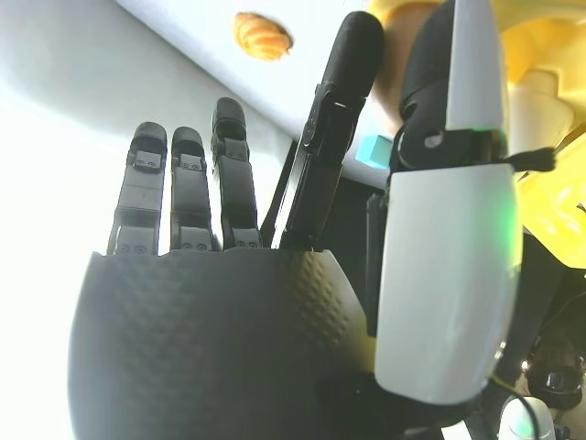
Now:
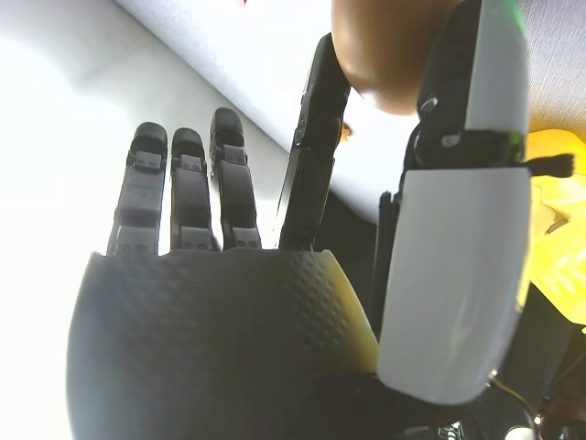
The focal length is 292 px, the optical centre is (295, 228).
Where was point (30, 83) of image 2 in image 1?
out of view
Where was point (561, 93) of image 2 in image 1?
out of view
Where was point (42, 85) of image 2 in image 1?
out of view
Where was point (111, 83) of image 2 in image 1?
out of view
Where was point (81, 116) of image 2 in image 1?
out of view
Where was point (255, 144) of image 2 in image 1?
[193, 85]
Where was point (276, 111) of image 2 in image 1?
[200, 30]
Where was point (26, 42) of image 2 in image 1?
out of view
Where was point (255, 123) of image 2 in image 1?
[187, 56]
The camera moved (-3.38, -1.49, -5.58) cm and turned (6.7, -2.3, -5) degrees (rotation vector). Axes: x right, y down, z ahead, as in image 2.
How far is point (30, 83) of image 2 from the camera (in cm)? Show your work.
Match in image 1: out of view, so can't triangulate
Estimated depth: about 24.4 cm
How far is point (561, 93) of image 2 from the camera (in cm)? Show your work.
Match in image 1: out of view, so can't triangulate
Estimated depth: about 12.8 cm
